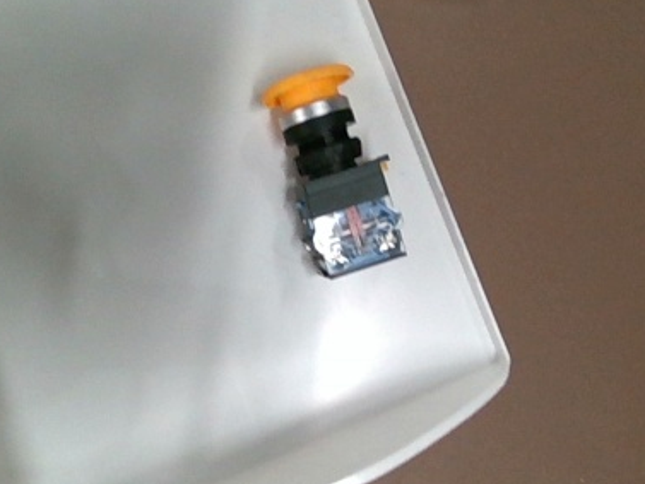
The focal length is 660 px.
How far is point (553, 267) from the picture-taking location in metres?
0.511

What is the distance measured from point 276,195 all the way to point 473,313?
10.3 centimetres

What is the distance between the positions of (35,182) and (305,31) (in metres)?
0.144

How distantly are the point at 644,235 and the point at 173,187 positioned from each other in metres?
0.382

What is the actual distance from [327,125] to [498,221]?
0.913ft

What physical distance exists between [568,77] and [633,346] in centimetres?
21.0

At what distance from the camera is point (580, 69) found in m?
0.517

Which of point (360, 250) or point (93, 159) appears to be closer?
point (360, 250)

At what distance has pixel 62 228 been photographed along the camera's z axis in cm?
30.0

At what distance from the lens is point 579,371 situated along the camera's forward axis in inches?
20.07

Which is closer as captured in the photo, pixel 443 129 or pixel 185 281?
pixel 185 281

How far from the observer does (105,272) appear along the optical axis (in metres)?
0.296

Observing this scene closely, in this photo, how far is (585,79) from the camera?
51.8 centimetres

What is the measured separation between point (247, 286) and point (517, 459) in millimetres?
313

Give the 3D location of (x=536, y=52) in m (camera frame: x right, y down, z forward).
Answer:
(0.159, -0.142, 0.513)

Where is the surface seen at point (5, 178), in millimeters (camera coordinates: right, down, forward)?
(-148, -30, 303)

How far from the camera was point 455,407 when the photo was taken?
27.2 cm

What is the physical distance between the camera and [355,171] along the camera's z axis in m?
0.263

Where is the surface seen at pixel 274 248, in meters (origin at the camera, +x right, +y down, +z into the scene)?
(-0.022, 0.003, 0.295)

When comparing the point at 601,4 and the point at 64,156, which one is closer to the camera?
the point at 64,156

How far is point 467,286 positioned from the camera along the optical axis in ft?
0.991

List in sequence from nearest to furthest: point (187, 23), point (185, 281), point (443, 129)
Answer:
point (185, 281) < point (187, 23) < point (443, 129)

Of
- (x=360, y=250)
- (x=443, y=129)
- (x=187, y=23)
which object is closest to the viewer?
(x=360, y=250)
